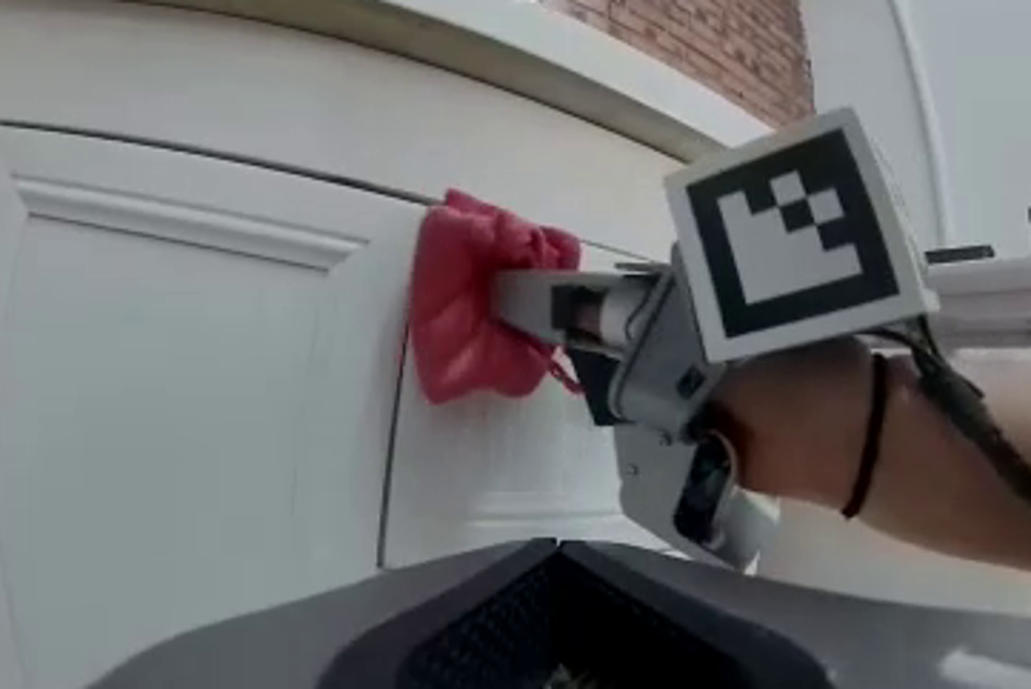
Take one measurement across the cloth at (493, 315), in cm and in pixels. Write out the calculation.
Physical span ≈ 10.0 cm
Endpoints: (492, 394), (496, 208)
Span in the image = √((496 − 492)² + (394 − 208)²) = 186 px
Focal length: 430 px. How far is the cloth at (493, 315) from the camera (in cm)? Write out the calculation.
Depth = focal length × physical span / span in the image = 430 × 10.0 / 186 = 23.1 cm
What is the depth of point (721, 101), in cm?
30.2
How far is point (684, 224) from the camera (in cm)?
12.5
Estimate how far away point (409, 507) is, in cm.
23.5
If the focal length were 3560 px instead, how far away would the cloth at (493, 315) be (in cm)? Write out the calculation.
Depth = focal length × physical span / span in the image = 3560 × 10.0 / 186 = 191.4 cm
